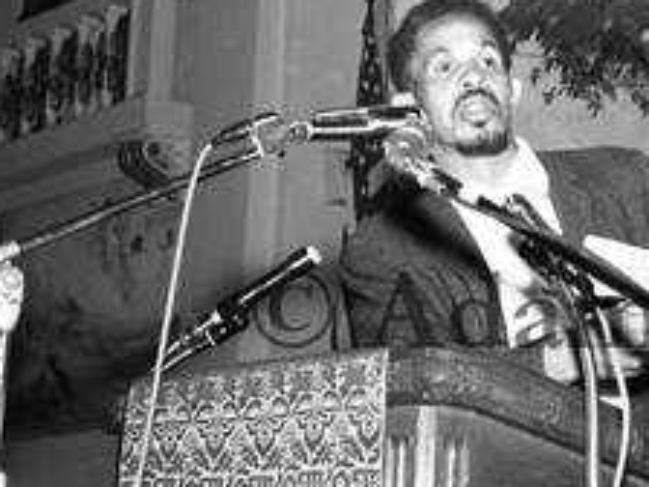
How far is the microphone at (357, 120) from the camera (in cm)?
314.5
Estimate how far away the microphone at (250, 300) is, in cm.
329.6
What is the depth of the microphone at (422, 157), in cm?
298.6
